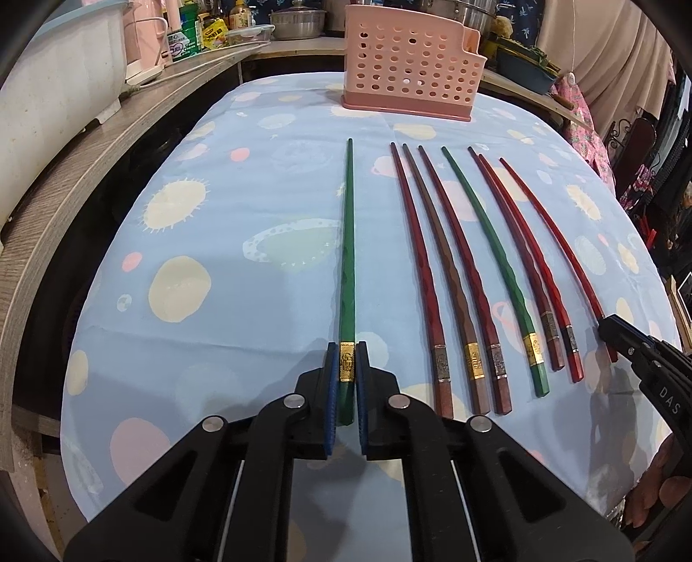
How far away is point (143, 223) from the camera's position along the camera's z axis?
172 millimetres

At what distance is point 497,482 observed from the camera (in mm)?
39

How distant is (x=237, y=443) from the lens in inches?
2.32

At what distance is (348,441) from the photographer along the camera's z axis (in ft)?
0.35

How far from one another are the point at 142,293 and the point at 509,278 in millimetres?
247

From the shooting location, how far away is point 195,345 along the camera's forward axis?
12.6 centimetres

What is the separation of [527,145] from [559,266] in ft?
0.78

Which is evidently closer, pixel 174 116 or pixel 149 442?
pixel 149 442

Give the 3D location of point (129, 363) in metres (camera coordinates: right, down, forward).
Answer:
(-0.131, 0.050, 0.114)

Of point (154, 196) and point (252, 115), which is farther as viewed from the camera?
point (252, 115)

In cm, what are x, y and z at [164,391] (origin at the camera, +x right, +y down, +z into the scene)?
(-9.9, 6.0, 11.0)

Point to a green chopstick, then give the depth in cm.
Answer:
[347, 260], 15.7 cm

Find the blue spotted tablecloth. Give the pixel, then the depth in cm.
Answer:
(195, 216), 17.5 cm

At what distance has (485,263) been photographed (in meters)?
0.16

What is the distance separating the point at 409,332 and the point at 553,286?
0.402 feet

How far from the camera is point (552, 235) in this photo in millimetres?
187

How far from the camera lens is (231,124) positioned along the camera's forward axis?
0.26m

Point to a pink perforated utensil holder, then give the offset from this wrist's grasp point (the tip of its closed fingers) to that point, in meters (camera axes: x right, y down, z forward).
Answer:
(411, 82), offset (0.080, -0.280, 0.126)

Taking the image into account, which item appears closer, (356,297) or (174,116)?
(356,297)

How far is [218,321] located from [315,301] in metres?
0.06
